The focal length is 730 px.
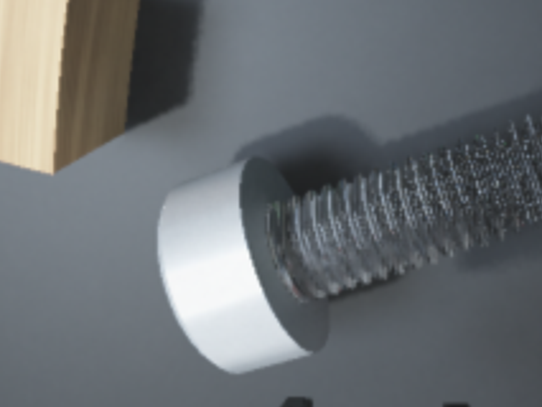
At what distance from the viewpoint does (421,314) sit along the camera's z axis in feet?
0.508

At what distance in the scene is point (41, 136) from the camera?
4.98 inches

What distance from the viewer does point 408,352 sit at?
159 millimetres

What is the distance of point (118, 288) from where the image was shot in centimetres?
17.0

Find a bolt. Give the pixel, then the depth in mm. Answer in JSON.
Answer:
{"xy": [283, 255], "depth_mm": 128}

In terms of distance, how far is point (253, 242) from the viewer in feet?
0.400

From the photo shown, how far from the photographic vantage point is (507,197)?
115 mm

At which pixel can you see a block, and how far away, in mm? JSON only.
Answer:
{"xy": [26, 62], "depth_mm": 123}

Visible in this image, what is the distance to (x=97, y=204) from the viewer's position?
6.48 inches

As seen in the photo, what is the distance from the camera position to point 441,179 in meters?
0.120
